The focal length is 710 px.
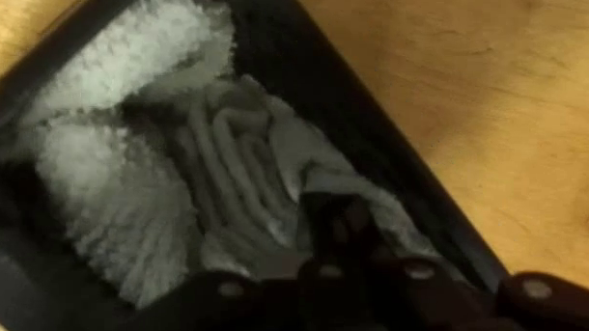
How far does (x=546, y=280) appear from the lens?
13.0cm

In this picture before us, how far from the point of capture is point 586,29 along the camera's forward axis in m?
0.262

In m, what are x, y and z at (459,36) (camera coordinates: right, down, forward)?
(0.059, -0.047, 0.264)

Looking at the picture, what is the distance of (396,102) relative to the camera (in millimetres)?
274

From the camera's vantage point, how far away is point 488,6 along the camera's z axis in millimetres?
259

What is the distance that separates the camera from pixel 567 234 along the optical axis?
0.989 feet

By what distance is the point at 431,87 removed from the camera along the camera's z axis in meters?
0.272

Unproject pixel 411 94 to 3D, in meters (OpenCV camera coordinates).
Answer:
(0.043, -0.027, 0.273)

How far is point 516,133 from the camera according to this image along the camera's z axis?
0.924ft

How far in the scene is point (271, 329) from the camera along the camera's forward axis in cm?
12.1

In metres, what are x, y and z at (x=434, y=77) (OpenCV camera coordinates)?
(0.051, -0.033, 0.270)

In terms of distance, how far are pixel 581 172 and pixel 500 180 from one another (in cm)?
3.0

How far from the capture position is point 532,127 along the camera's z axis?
0.280 meters

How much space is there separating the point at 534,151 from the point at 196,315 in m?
0.205

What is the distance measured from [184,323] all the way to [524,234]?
0.220 metres

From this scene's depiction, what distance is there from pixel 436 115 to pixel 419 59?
0.024 metres
